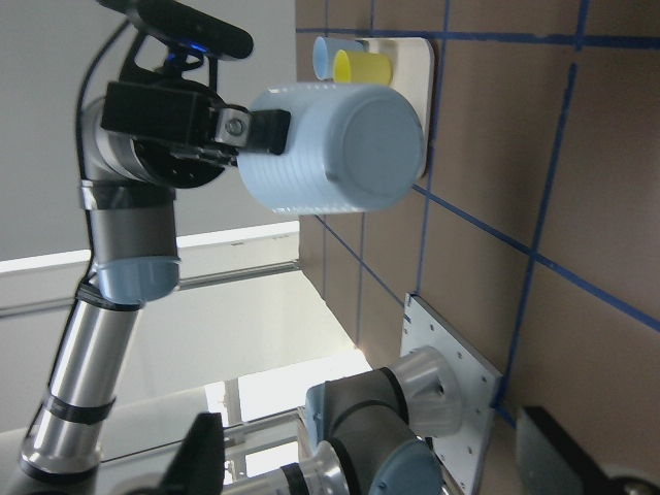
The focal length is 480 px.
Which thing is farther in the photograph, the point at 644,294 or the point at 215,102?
the point at 644,294

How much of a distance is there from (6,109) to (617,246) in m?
1.672

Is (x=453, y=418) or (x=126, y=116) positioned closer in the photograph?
(x=126, y=116)

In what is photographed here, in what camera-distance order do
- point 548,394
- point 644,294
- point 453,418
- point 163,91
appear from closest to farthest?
point 163,91
point 644,294
point 548,394
point 453,418

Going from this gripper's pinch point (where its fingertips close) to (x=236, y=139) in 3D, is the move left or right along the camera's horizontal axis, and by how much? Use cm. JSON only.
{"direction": "left", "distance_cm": 6.8}

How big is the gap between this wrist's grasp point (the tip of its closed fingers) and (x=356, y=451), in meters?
0.475

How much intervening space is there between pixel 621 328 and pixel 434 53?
44.0 cm

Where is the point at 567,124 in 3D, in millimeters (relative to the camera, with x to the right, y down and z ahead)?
(243, -127, 494)

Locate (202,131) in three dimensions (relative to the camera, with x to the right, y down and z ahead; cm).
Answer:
(-7.5, -6.7, 27.7)

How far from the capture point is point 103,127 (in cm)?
28.1

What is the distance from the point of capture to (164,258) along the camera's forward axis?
43.8 centimetres

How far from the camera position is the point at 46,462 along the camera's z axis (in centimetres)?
51.9

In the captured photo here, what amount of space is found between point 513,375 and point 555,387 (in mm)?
71

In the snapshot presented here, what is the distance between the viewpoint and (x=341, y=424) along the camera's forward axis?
2.109 ft

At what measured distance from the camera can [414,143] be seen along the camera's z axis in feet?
0.998

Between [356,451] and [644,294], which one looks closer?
[644,294]

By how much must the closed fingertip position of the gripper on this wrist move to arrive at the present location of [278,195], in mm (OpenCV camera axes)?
(-45, -91, 143)

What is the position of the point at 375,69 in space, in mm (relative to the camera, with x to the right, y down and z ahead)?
(74, -301, 812)

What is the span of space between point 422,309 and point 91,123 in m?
0.589

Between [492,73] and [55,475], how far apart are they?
0.684 meters

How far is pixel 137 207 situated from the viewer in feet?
1.358

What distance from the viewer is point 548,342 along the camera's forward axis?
0.565 m

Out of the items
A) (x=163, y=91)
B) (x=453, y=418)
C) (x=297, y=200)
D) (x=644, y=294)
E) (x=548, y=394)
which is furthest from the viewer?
(x=453, y=418)

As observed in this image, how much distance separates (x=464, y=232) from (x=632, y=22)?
0.330m

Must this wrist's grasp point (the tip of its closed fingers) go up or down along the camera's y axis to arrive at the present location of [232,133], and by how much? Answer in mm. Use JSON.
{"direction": "up", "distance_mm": 124}

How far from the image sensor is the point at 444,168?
2.319 ft

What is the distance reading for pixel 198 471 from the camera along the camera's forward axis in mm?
118
